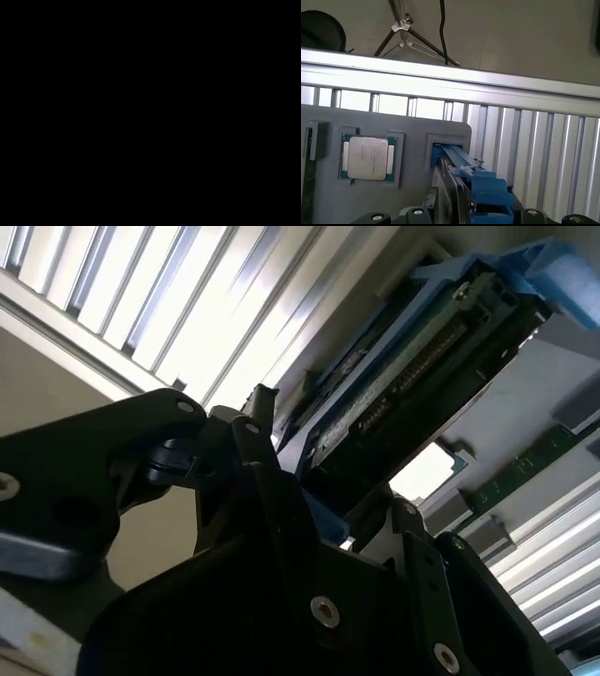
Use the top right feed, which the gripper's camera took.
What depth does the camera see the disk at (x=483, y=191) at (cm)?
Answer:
Close to 11.3 cm.
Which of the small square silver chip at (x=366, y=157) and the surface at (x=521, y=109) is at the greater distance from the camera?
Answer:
The surface at (x=521, y=109), by depth.
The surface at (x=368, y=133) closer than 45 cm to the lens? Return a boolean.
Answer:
true
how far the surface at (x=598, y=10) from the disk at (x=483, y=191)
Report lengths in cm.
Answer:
Roughly 139.7 cm in a straight line.
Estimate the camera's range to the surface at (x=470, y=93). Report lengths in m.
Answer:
Close to 0.261 m.
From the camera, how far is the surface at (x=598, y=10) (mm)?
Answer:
Roughly 1181 mm.
